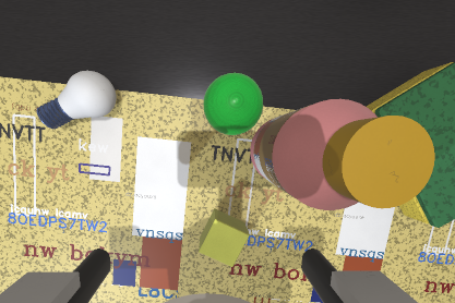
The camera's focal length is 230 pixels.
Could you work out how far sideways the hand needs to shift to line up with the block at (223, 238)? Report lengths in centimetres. 1.1 centimetres right
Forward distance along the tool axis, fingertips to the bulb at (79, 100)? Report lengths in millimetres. 36 millimetres
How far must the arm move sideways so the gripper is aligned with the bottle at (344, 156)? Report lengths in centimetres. 4.4 centimetres right
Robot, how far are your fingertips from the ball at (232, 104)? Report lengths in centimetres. 9.2 centimetres
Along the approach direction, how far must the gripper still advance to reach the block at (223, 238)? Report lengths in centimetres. 3.2 centimetres
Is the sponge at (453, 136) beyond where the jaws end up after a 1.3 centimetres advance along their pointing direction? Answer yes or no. yes
